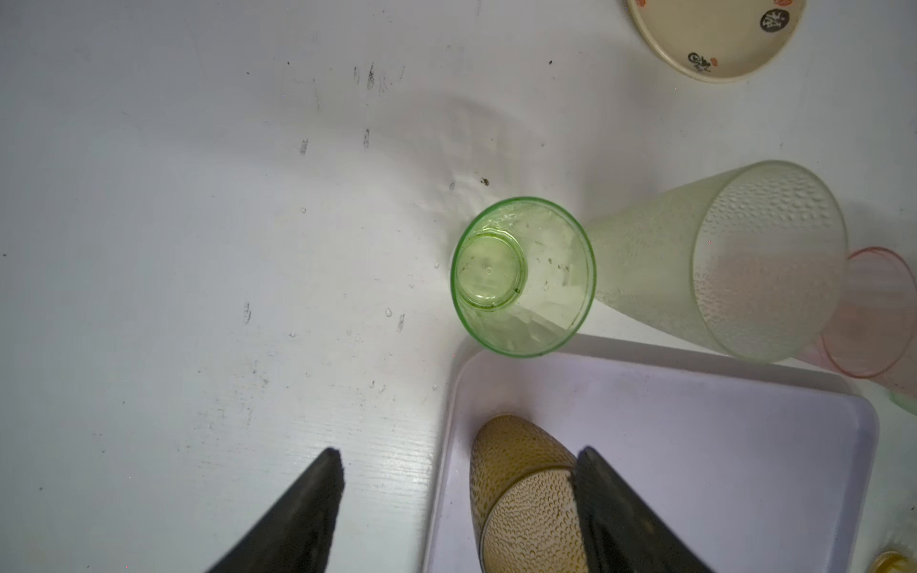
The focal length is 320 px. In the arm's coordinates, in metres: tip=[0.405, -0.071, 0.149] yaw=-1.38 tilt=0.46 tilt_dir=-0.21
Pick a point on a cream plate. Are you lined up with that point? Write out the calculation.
Cream plate: pixel (718, 38)
Where the gripper would land: (419, 348)
Error right in the image ≈ 0.226 m
Error up in the image ≈ 0.215 m
Image right, in the arm's axes = (cos(yaw), sin(yaw)) = (cos(-1.38), sin(-1.38)) = (0.190, -0.982)
Image up, in the arm's axes = (-sin(yaw), cos(yaw)) = (0.982, 0.190)
Move = error right × image right + error up × image up = 0.226 × (0.190, -0.982) + 0.215 × (0.982, 0.190) = (0.254, -0.181) m
Target = tip + move = (0.405, -0.071) + (0.254, -0.181) = (0.659, -0.252) m
Distance to move = √(0.254² + (-0.181)²) = 0.312 m
Lined up (within 0.02 m)? 0.312 ≥ 0.02, so no
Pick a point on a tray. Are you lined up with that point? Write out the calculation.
Tray: pixel (743, 454)
Where the gripper would land: (419, 348)
Error right in the image ≈ 0.272 m
Error up in the image ≈ -0.096 m
Image right, in the arm's axes = (cos(yaw), sin(yaw)) = (cos(-1.38), sin(-1.38)) = (0.190, -0.982)
Image up, in the arm's axes = (-sin(yaw), cos(yaw)) = (0.982, 0.190)
Move = error right × image right + error up × image up = 0.272 × (0.190, -0.982) + (-0.096) × (0.982, 0.190) = (-0.043, -0.285) m
Target = tip + move = (0.405, -0.071) + (-0.043, -0.285) = (0.362, -0.356) m
Distance to move = √((-0.043)² + (-0.285)²) = 0.288 m
Lined up (within 0.02 m)? 0.288 ≥ 0.02, so no
